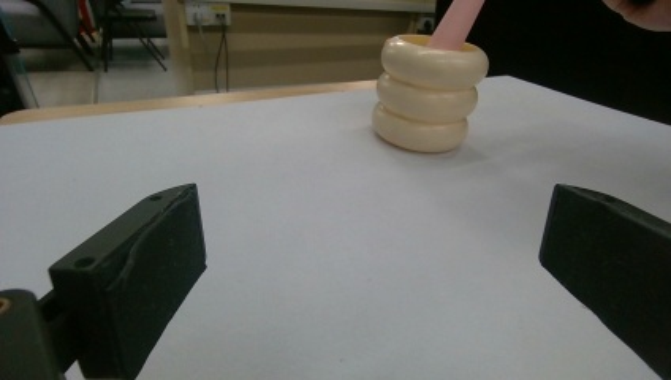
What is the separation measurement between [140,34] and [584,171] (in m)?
3.414

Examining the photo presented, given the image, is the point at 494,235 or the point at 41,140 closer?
the point at 494,235

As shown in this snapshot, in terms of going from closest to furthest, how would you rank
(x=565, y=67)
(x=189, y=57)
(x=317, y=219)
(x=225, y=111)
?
1. (x=317, y=219)
2. (x=225, y=111)
3. (x=565, y=67)
4. (x=189, y=57)

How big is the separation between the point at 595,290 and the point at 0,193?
337 mm

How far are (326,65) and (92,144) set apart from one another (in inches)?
58.56

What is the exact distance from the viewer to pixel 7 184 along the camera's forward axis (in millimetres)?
248

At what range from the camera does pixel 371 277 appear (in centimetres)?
20.5

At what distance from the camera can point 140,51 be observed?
3.219 metres

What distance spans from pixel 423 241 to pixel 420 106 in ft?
0.469

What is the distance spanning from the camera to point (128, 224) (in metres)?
0.068

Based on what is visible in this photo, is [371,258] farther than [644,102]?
No

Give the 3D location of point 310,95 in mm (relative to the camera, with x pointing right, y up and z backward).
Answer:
(-34, 131, -476)

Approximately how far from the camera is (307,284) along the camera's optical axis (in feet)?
0.647

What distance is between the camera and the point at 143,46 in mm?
3227

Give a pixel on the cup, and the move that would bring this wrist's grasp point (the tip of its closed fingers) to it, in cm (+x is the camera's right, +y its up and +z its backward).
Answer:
(428, 94), offset (7.6, 9.1, -20.6)

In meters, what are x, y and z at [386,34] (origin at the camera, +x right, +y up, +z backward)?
(0.254, 0.775, -1.698)

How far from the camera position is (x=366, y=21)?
1.633 m

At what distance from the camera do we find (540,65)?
2.607 feet
